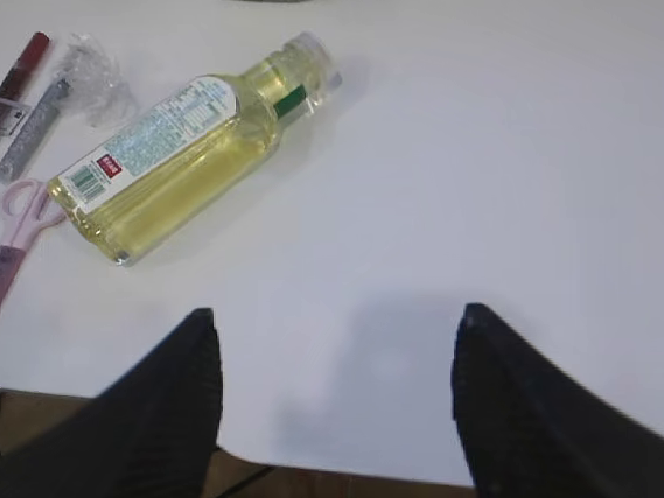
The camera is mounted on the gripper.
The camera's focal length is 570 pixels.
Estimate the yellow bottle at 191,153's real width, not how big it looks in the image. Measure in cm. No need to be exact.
Approximately 7 cm.
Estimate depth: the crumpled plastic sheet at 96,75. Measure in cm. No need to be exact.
Approximately 45 cm.
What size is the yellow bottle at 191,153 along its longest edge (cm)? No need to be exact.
Approximately 20 cm.
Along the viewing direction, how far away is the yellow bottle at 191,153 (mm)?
Approximately 358 mm.
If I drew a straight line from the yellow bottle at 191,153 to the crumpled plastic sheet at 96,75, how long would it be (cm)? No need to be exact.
Approximately 15 cm.
